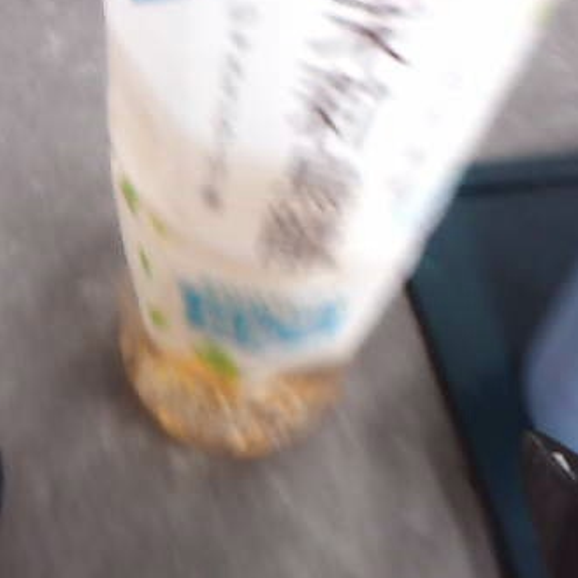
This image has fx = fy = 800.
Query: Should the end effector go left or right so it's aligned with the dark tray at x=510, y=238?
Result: right
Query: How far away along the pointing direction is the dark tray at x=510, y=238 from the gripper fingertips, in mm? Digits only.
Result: 153
